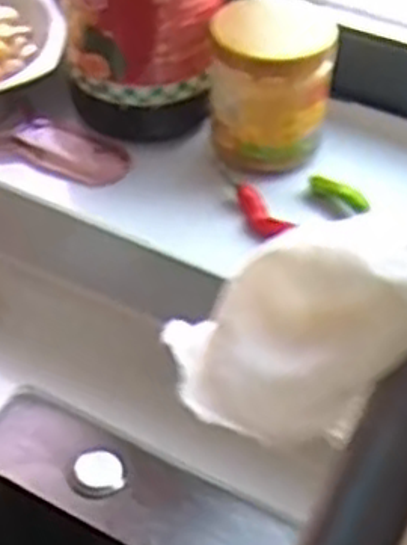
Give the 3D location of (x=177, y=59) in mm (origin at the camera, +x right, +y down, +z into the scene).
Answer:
(-18, -145, 645)

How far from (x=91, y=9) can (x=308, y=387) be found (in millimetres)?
472

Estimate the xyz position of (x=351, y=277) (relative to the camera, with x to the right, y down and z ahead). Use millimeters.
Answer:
(32, 1, 204)

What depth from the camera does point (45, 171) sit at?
0.688 metres

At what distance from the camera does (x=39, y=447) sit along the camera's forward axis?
63.4 centimetres

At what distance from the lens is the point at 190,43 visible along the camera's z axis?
2.092ft

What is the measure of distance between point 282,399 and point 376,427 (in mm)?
26

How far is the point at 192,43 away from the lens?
638mm

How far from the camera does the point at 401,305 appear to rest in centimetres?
19.7

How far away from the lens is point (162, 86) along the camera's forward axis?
0.651 metres

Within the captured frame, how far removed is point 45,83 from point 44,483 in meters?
0.283

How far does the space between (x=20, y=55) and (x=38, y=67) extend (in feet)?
0.108

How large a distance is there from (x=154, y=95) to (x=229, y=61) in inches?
2.77

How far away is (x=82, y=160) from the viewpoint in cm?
67.7

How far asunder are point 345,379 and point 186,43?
1.526ft

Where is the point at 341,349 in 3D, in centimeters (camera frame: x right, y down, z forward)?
(2.9, 1.6, 20.6)

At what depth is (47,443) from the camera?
638 millimetres

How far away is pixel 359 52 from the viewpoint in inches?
25.31
